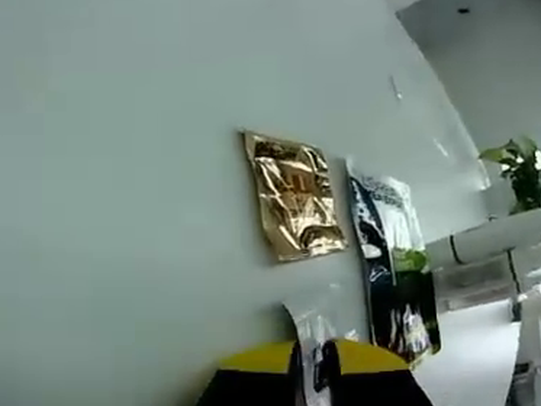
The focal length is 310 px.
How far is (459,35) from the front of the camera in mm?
2224

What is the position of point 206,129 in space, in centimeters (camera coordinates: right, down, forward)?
(-2.6, -2.9, 12.1)

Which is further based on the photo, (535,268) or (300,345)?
(535,268)

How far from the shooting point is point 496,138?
6.524 ft

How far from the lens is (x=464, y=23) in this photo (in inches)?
85.77

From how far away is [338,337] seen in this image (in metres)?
0.135

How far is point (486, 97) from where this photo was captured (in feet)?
6.741

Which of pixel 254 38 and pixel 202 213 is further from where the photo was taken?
pixel 254 38

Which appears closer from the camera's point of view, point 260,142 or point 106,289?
point 106,289

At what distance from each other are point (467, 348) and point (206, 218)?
0.359 metres

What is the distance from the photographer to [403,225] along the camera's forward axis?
0.228m

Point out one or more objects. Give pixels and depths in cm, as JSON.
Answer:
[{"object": "potted plant", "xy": [533, 171], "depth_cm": 77.4}, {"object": "dark green sachet", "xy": [393, 270], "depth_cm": 19.1}, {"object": "thin white sachet", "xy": [306, 342], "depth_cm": 11.6}, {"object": "white round table", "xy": [51, 195], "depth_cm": 7.2}, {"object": "gold sachet", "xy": [295, 215], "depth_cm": 14.3}]

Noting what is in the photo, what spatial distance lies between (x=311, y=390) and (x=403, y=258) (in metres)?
0.135

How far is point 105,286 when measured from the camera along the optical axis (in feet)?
0.249

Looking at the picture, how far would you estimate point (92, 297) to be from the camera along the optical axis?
0.237ft

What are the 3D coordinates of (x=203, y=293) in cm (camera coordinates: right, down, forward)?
(-2.3, 3.0, 9.8)

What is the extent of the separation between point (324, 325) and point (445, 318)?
198mm

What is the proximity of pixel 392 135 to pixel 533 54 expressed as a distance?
2871 mm
